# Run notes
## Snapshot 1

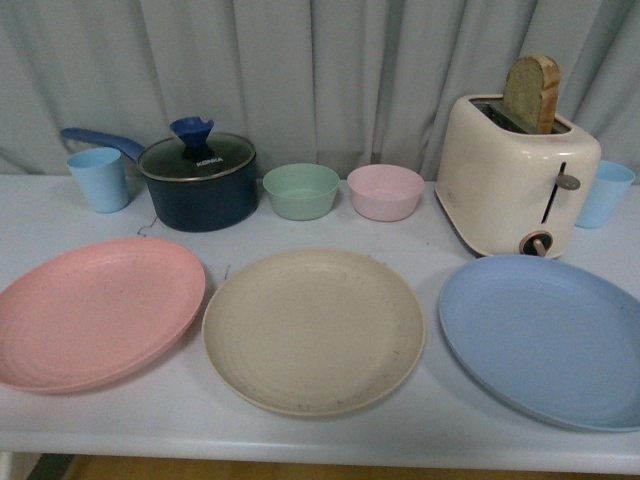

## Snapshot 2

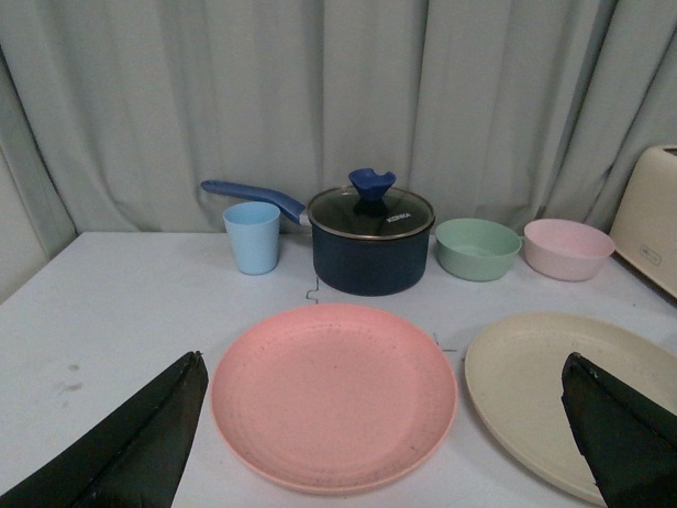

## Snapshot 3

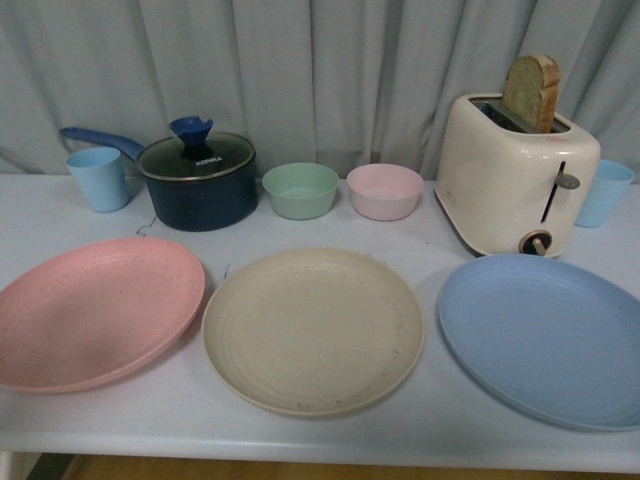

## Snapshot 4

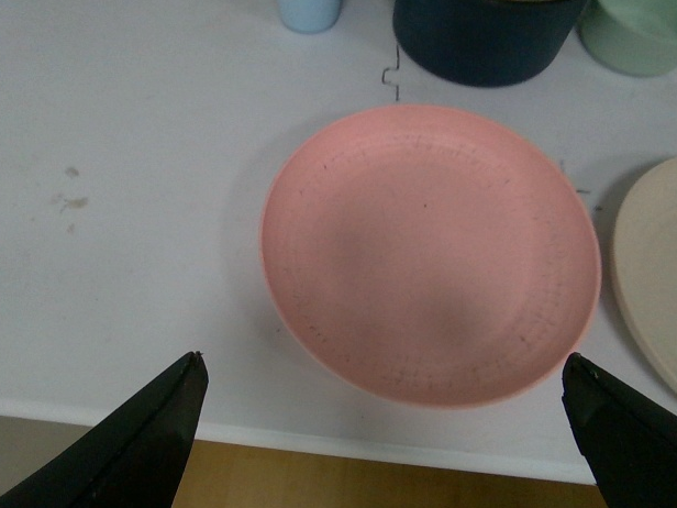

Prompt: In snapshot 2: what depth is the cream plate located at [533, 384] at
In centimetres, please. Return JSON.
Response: {"result_cm": 42.8}

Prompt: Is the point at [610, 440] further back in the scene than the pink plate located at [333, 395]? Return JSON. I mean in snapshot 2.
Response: {"result": false}

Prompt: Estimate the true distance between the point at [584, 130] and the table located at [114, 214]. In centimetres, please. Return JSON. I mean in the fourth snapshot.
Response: {"result_cm": 39.2}

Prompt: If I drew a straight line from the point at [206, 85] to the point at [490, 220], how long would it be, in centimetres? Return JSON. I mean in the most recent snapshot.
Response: {"result_cm": 26.8}

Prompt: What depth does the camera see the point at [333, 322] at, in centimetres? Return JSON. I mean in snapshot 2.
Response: {"result_cm": 50.1}

